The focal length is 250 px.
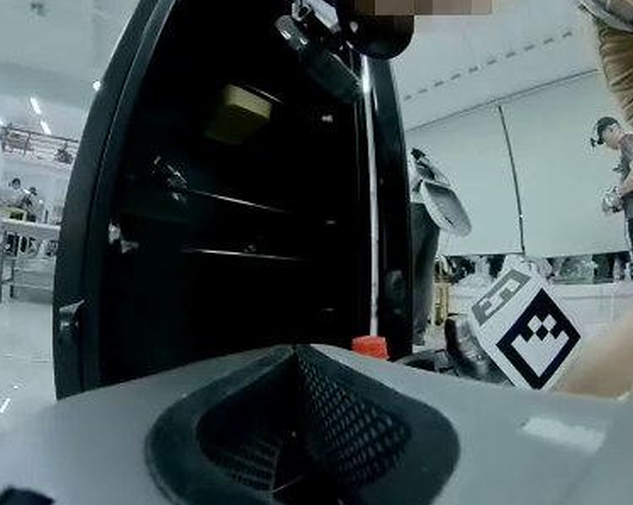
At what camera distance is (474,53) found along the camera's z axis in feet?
8.01

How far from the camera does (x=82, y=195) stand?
0.16 metres

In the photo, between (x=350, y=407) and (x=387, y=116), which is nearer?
(x=350, y=407)

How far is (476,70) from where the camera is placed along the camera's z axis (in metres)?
2.75

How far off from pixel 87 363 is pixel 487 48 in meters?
4.16

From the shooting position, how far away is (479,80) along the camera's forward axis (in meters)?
2.75

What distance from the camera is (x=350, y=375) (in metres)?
0.08

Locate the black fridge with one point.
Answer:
[229, 221]

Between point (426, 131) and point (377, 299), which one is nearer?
point (377, 299)

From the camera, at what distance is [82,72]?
90.00 inches

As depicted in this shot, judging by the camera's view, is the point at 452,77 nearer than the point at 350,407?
No

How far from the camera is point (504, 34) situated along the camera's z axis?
80.13 inches

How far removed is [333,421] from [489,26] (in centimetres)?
380.5

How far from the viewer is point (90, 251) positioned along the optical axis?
16.3 centimetres

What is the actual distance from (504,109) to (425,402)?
164.26 inches

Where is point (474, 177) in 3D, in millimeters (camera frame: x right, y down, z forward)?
(2185, -970, 3132)

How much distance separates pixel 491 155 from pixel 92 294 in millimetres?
4007

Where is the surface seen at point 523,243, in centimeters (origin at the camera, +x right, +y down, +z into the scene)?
(254.4, -3.5, 272.2)
